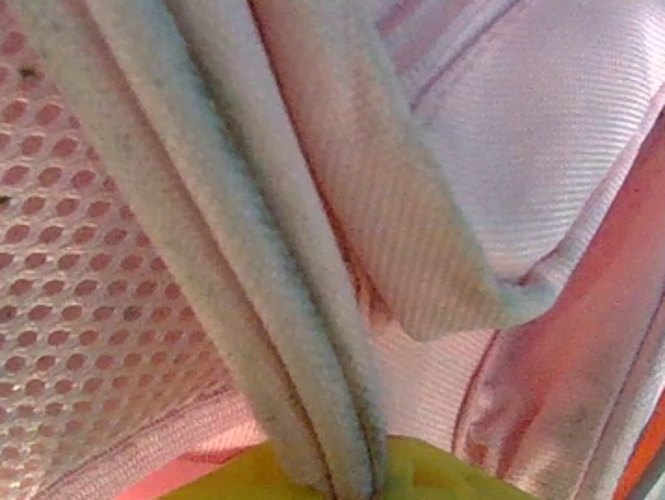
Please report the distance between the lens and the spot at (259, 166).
6.6 cm

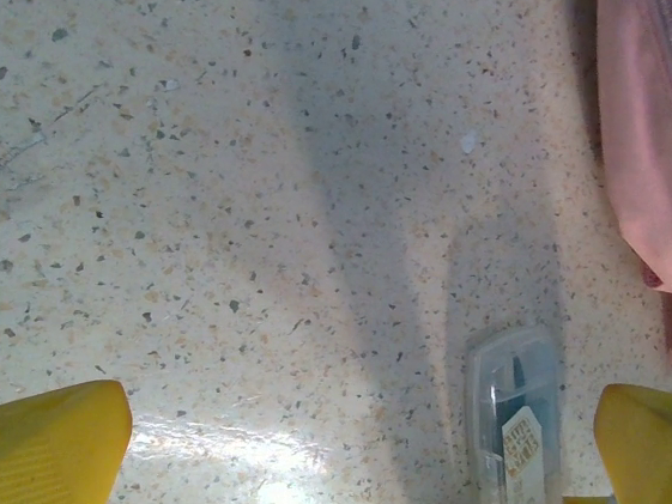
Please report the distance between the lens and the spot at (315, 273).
17.5 cm

